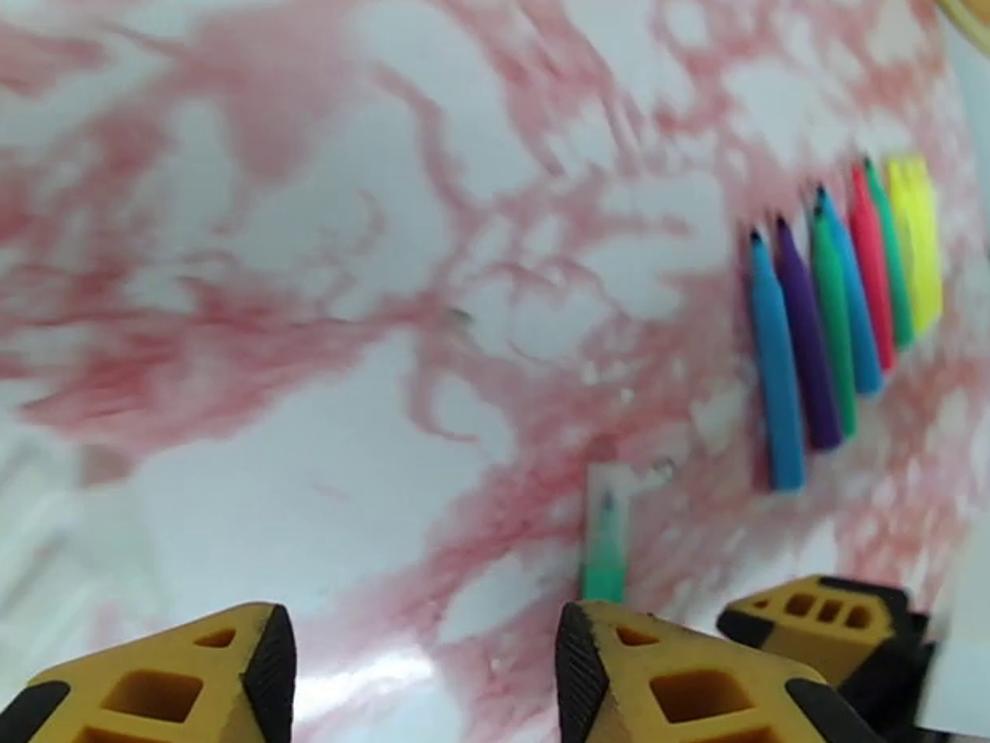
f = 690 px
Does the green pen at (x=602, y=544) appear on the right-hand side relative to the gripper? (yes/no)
Yes
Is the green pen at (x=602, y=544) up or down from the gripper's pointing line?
Down
